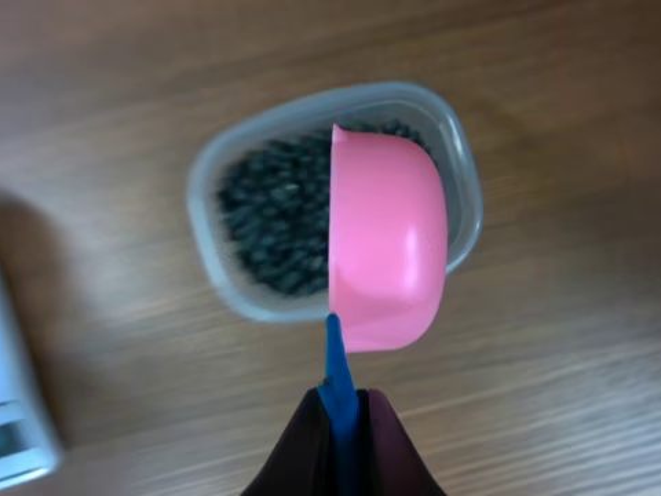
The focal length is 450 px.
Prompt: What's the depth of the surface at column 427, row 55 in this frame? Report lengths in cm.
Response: Roughly 32.2cm.

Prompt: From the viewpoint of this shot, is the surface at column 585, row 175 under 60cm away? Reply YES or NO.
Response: YES

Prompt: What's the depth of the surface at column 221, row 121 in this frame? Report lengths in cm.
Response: It's about 32.9cm away.

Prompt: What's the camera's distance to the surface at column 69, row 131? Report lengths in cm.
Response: It's about 33.3cm away.

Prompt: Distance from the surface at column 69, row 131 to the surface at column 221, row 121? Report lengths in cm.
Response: Around 11.2cm.

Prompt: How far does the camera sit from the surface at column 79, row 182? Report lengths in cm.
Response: Close to 33.4cm.

